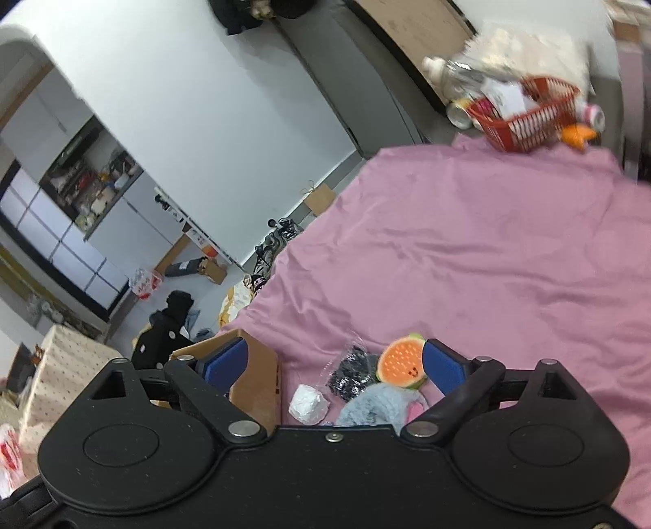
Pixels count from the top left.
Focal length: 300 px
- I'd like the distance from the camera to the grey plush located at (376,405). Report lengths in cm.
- About 23.1 cm.
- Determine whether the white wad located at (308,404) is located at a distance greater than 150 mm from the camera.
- Yes.
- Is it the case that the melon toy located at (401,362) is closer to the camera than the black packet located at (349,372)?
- Yes.
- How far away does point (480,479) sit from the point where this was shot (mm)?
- 39 mm.
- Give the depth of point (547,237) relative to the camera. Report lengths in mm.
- 281 mm, roughly.
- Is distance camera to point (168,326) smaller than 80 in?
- Yes.
